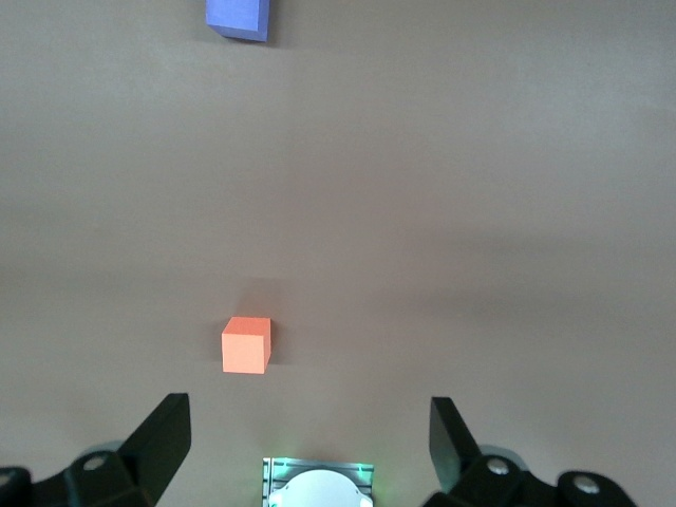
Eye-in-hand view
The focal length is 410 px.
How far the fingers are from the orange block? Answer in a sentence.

I estimate 44.4 centimetres.

